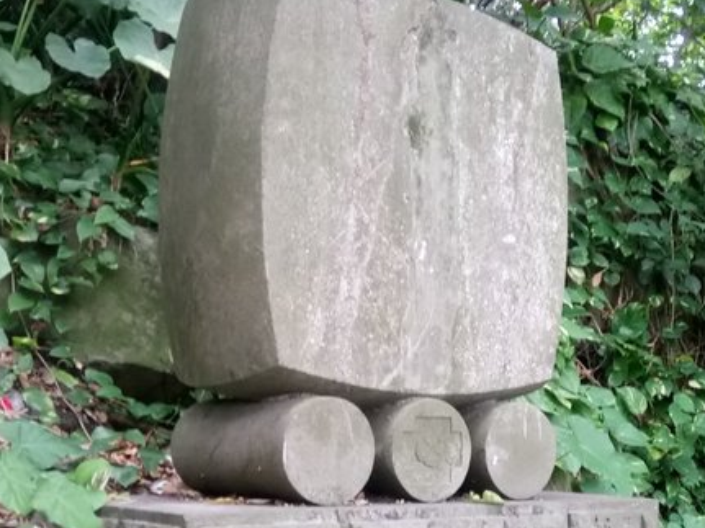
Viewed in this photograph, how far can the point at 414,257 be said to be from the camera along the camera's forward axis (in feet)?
9.77

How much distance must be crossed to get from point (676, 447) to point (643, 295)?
2.69 feet

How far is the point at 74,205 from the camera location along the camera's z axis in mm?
4229

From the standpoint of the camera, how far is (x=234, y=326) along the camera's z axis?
2768mm

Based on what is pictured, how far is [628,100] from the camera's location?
5.35 m

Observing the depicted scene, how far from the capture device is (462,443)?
3.01 m

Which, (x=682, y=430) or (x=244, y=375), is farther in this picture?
(x=682, y=430)

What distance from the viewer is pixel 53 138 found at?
454 centimetres

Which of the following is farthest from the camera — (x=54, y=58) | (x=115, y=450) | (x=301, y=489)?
(x=54, y=58)

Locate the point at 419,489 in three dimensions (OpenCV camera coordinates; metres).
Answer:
(0.15, 0.52, 2.92)

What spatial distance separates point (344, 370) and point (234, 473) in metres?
0.33

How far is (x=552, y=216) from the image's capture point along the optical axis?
10.9 ft

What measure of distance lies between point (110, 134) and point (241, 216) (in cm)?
204

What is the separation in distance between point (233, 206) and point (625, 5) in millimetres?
4047

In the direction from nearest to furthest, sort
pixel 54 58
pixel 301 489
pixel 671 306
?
pixel 301 489 → pixel 54 58 → pixel 671 306

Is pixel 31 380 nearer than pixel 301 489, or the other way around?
pixel 301 489

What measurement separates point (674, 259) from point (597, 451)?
1499 millimetres

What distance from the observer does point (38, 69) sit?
4144mm

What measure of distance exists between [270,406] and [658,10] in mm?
3767

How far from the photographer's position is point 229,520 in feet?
8.44

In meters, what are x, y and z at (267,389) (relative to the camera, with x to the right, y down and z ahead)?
(-0.18, 0.28, 2.82)

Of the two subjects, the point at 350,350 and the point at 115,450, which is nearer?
the point at 350,350

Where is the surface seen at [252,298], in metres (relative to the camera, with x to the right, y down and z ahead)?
(-0.21, 0.07, 2.74)
